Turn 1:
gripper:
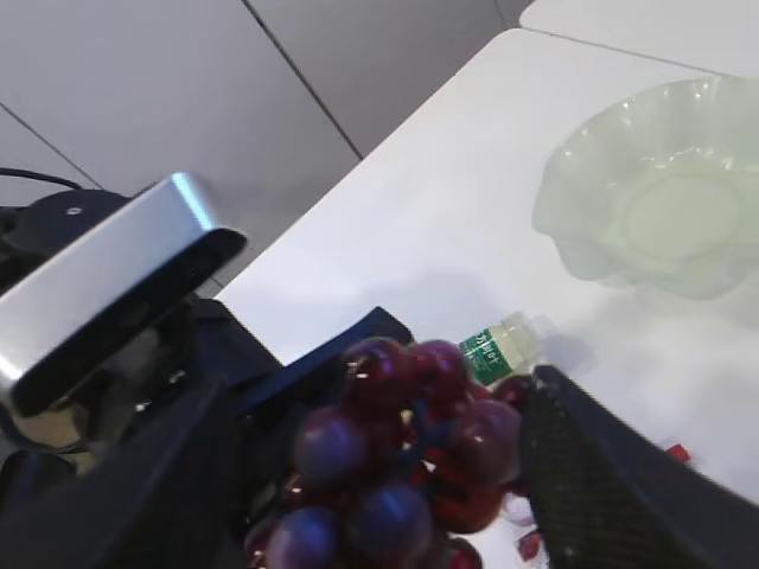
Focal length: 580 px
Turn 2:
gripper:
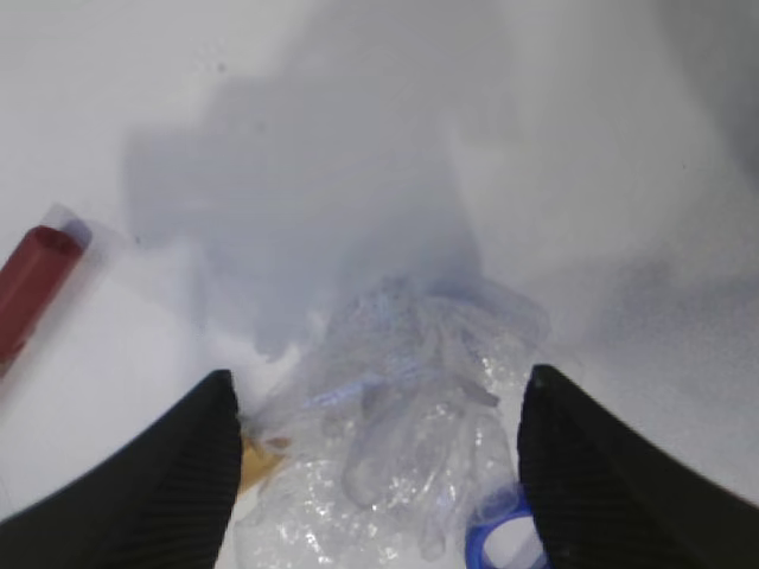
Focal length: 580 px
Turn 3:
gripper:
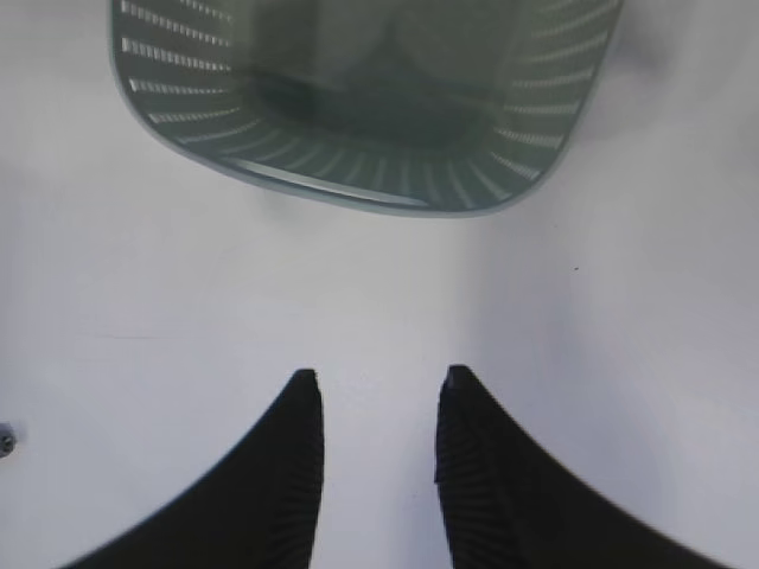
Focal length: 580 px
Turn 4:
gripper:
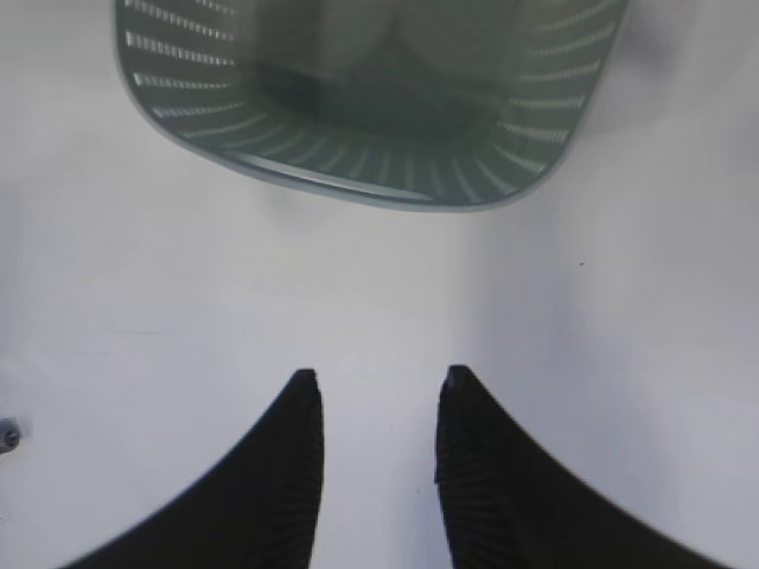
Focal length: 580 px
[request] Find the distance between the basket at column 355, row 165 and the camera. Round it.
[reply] about 9 inches
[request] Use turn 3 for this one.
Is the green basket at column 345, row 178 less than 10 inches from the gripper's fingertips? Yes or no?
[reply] yes
